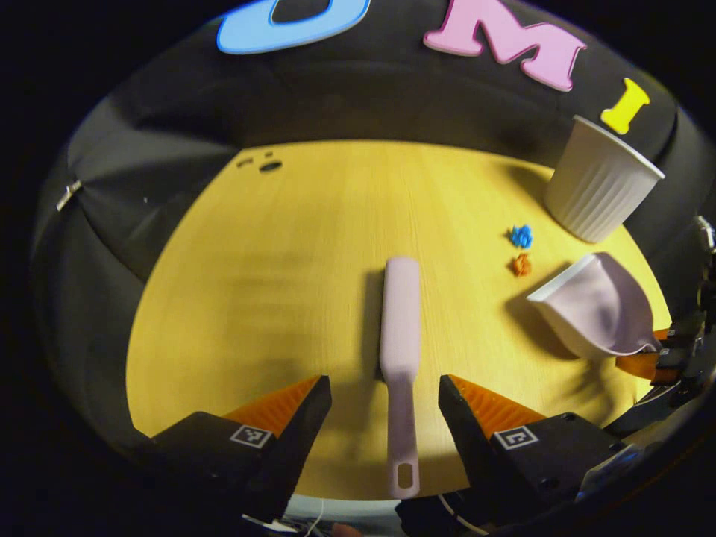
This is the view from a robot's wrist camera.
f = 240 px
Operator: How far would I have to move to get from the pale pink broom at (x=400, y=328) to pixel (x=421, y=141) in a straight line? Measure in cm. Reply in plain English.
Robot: In the real scene, the pale pink broom at (x=400, y=328) and pixel (x=421, y=141) are separated by 48.2 cm, point to point.
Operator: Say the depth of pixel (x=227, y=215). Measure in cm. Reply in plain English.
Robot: In this image, the depth of pixel (x=227, y=215) is roughly 33.1 cm.
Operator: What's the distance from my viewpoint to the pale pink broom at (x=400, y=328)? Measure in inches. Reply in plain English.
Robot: From the viewpoint of this photo, the pale pink broom at (x=400, y=328) is 7.2 in away.
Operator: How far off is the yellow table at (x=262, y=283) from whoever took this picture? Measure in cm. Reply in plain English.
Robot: The yellow table at (x=262, y=283) is at a depth of 26.3 cm.
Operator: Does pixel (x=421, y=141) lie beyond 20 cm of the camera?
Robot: Yes.
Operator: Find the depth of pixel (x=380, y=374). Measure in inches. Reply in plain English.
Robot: The estimated depth of pixel (x=380, y=374) from the camera is 7.9 in.
